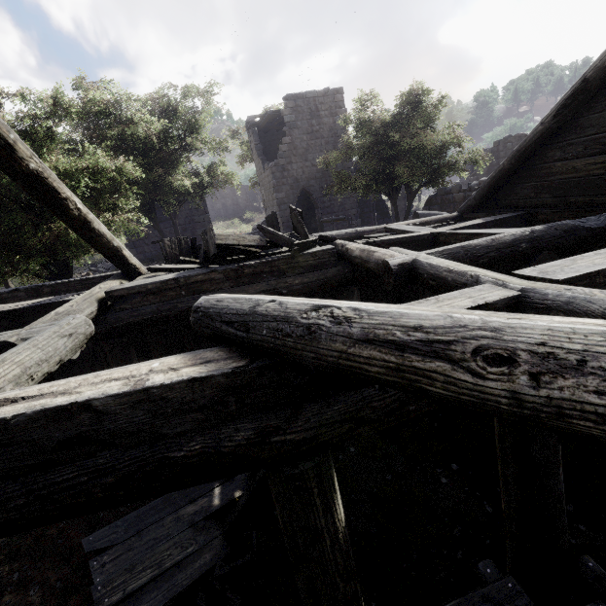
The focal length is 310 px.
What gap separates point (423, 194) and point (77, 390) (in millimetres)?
86028

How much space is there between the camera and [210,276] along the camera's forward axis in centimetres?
583

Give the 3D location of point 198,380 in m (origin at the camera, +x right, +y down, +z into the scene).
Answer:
(-0.69, 0.52, 2.08)

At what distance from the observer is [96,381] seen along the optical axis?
7.04ft

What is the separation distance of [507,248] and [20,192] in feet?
36.3

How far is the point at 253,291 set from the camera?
602cm

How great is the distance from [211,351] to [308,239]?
432cm

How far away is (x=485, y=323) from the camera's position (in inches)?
49.5

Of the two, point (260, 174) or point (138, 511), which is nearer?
point (138, 511)

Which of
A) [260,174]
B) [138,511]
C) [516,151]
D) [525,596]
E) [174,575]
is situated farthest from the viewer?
[260,174]

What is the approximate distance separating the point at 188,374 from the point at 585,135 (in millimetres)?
7998

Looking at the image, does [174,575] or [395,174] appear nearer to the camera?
[174,575]

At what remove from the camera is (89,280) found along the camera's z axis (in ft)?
25.1

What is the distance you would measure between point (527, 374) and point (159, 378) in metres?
2.04

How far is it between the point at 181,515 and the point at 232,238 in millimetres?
4944

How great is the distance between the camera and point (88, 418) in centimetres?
198

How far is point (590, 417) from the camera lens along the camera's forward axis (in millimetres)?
975

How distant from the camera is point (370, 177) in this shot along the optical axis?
53.7 ft

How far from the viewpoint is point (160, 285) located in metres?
5.68

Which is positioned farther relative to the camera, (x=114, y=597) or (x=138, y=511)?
(x=138, y=511)

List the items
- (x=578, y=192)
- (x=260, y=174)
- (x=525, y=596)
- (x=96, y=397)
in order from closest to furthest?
(x=96, y=397)
(x=525, y=596)
(x=578, y=192)
(x=260, y=174)

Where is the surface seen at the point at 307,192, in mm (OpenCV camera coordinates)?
(346, -7869, 22035)

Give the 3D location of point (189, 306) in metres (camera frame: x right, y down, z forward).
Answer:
(-2.12, 0.07, 5.81)
